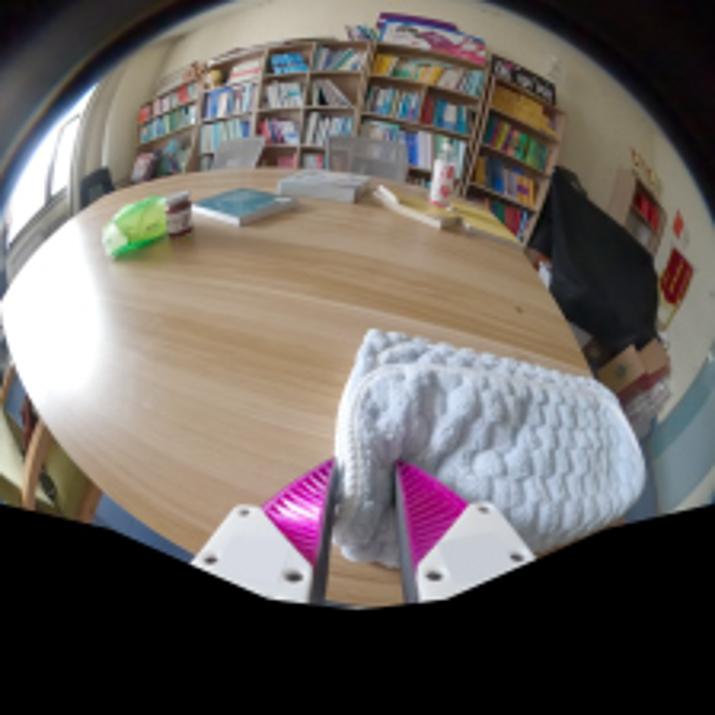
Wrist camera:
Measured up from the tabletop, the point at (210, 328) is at 0.000 m.
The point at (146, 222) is 0.050 m above the tabletop.
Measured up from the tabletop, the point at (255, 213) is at 0.016 m.
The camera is 0.200 m above the tabletop.
